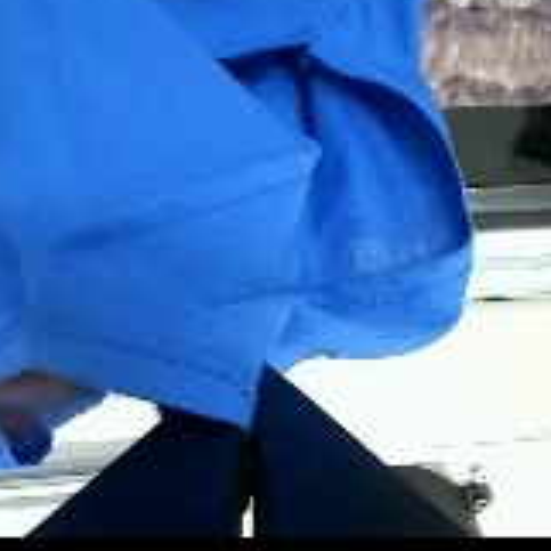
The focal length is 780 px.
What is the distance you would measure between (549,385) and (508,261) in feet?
0.27

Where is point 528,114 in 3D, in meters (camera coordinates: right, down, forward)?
(0.120, -0.076, 0.379)

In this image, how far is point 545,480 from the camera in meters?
0.47

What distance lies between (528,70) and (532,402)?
0.598 feet

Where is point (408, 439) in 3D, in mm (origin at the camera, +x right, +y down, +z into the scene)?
(74, 92, 440)

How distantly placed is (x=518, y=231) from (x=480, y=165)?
4.2 cm

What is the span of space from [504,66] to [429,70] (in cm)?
3.6

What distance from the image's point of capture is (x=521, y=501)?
468mm

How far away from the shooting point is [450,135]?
37.7 centimetres

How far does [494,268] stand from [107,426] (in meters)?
0.22

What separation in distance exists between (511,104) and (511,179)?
0.04 m

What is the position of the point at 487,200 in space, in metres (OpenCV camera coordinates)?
(0.105, -0.037, 0.393)

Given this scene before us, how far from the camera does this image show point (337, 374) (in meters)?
0.42

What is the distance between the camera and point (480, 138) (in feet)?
1.25

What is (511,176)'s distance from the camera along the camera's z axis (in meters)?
0.39

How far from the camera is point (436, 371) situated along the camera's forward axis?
16.77 inches

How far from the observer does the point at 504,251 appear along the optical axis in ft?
1.33

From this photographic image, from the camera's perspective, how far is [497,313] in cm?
41.8
